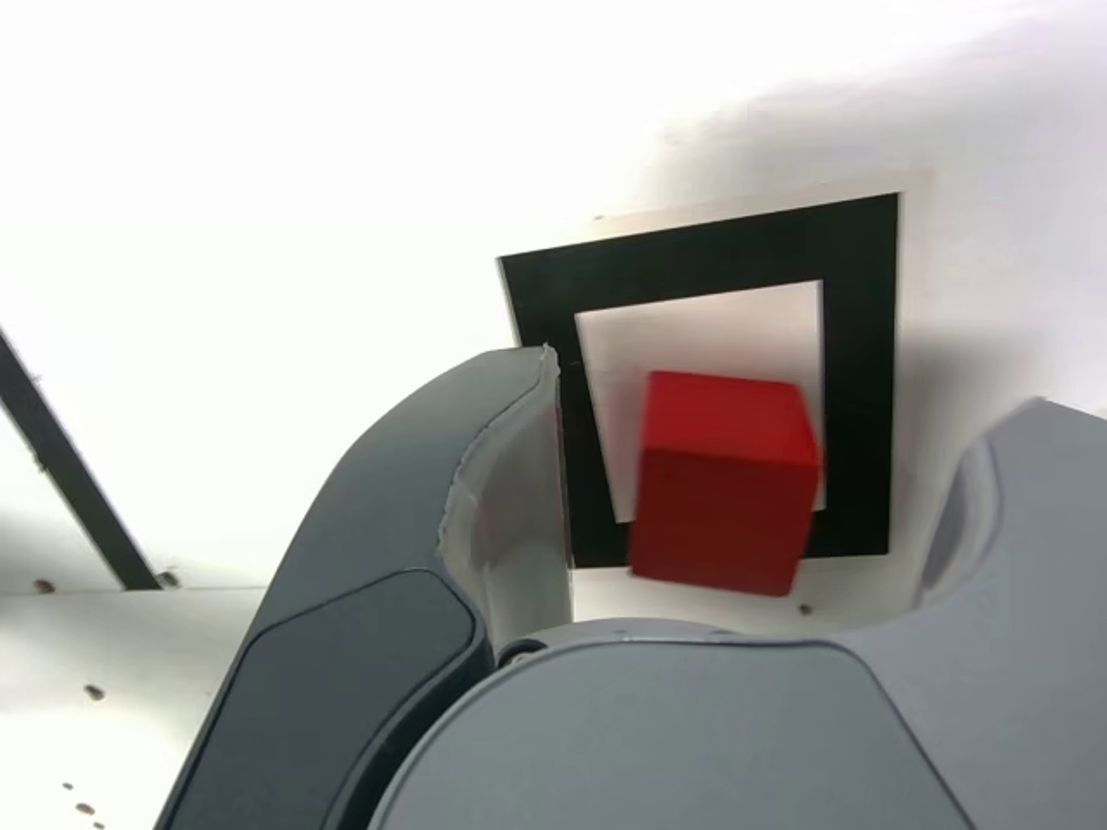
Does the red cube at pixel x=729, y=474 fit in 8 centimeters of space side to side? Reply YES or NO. YES
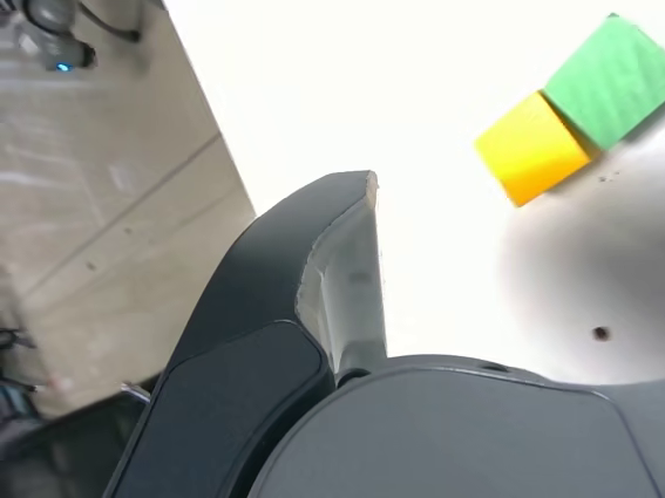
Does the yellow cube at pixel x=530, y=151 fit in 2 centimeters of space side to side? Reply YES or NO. NO
